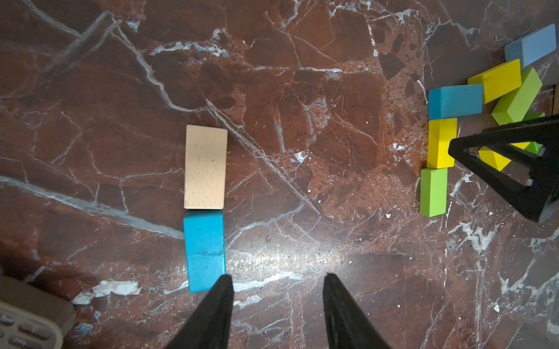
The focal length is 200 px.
Query: Give your best guess for how wide the green block @ column 433, row 176 is. No need to be exact.
Result: 1 in wide.
Query: If you measured from the camera, would the blue block @ column 204, row 240 or the green block @ column 433, row 176 be closer?
Result: The blue block is closer to the camera.
Query: Could you tell me how long the green block @ column 433, row 176 is in the real world? No need to be exact.
Result: around 2 in
Query: What is the distance between the yellow block @ column 499, row 80 and the teal-blue block @ column 453, row 101, measured point to point? No need to be exact.
Result: Looks like 3 in.
Query: Along the viewing direction, how far away is the yellow block @ column 499, row 80? No need to be exact.
Result: It's 9 in away.
Query: I want to know how far the green block @ column 433, row 176 is from the blue block @ column 204, row 240. No need to be exact.
Result: The distance is about 9 in.
